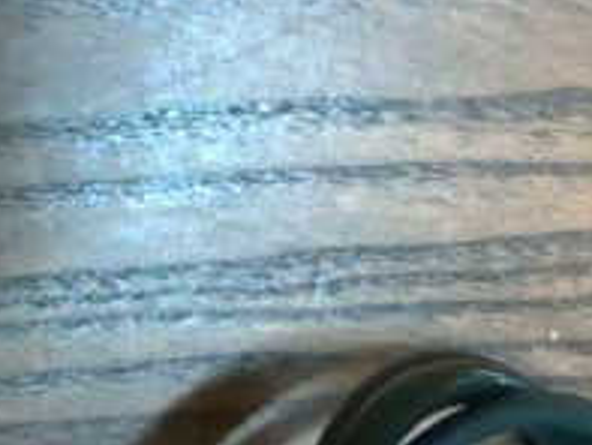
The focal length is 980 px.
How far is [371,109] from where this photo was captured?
0.113 m

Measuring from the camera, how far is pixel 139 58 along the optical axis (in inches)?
4.10

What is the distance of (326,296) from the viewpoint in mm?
113

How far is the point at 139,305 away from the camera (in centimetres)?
10.6

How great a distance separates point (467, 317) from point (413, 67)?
3.1cm

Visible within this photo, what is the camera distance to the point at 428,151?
11.6cm

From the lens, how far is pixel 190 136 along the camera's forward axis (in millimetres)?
106

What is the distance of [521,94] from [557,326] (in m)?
0.030

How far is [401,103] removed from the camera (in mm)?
114

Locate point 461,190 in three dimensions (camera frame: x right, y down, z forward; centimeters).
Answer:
(2.0, -0.4, 11.8)

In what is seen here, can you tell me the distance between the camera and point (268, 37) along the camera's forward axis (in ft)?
0.356

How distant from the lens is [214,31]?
4.20 inches

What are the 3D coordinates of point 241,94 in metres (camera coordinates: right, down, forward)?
(-0.006, -0.014, 0.108)

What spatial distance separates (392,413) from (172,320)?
2.6 cm

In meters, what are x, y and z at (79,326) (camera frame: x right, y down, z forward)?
(-0.023, 0.011, 0.104)
